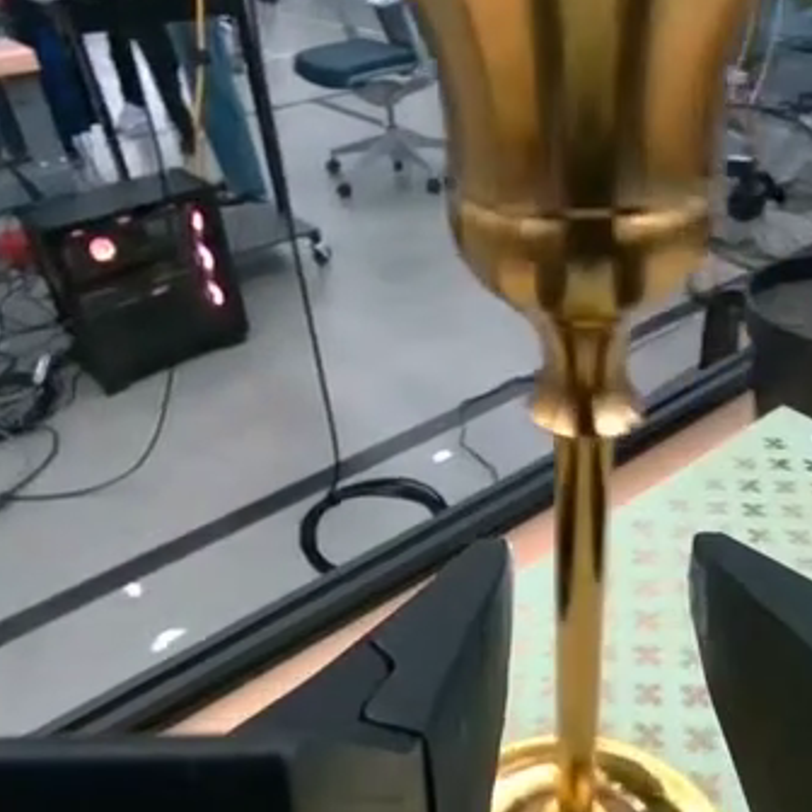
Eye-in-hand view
Q: Is the gold candle stick holder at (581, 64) positioned less than 30 mm from the arm's fingertips? (Y/N)
A: N.
